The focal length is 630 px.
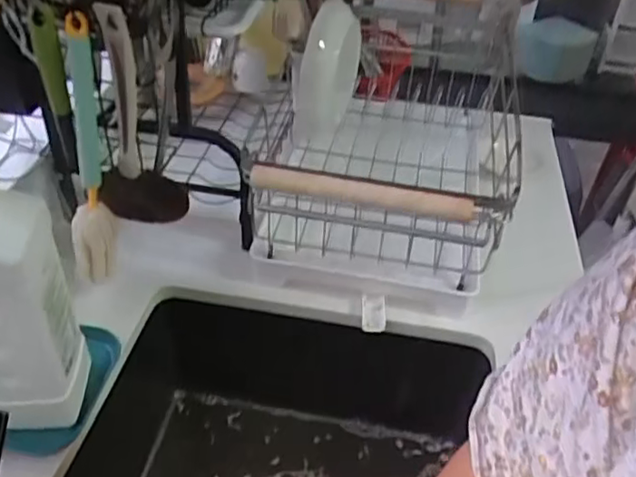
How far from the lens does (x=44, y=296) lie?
18.21 inches

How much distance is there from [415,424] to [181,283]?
33.8cm

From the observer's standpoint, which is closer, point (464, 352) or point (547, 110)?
point (464, 352)

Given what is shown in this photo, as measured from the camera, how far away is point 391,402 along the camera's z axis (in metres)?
0.756

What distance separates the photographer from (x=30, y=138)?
2.250ft

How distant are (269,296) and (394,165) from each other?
0.847 feet

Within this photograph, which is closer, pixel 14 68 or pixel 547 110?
pixel 14 68

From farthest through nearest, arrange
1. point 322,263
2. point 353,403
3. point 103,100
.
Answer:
1. point 353,403
2. point 322,263
3. point 103,100

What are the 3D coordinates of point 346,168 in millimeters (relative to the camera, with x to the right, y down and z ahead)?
(38, -96, 858)

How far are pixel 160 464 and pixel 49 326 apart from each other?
32.3cm

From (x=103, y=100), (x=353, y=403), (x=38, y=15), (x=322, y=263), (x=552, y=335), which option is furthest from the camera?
(x=353, y=403)

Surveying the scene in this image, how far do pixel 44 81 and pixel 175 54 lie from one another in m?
0.119

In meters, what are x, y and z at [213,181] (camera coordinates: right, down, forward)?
(-0.128, -0.070, 0.766)

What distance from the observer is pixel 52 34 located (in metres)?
0.527

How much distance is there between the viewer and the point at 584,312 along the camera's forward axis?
0.903 ft

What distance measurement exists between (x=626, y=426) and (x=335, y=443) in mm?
567

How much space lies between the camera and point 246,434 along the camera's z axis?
2.579 ft

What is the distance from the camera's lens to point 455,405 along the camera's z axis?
740mm

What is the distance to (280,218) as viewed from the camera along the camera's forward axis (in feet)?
2.100

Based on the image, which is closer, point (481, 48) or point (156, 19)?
point (156, 19)

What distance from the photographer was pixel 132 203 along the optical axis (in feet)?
2.002

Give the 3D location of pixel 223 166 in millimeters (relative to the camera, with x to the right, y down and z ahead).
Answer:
(-117, -89, 774)

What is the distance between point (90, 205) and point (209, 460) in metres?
0.344
